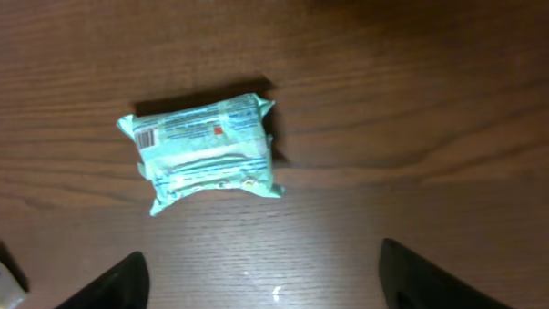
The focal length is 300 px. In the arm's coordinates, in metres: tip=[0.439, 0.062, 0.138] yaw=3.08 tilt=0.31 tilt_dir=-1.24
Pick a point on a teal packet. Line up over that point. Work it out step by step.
Teal packet: at (204, 145)
Going straight down, the gripper lands at: (276, 188)
Error right in the picture ≈ -0.050 m
Error up in the picture ≈ 0.030 m
Picture right, in the arm's axes = (cos(yaw), sin(yaw)) = (cos(3.08), sin(3.08)) = (-0.998, 0.062)
Picture up, in the arm's axes = (-sin(yaw), cos(yaw)) = (-0.062, -0.998)
Move = error right × picture right + error up × picture up = -0.050 × (-0.998, 0.062) + 0.030 × (-0.062, -0.998) = (0.048, -0.033) m
Goal = tip + move = (0.439, 0.062) + (0.048, -0.033) = (0.487, 0.029) m
Length of the move = √(0.048² + (-0.033)²) = 0.058 m
Lined up before moving (within 0.02 m)? 0.058 ≥ 0.02, so no
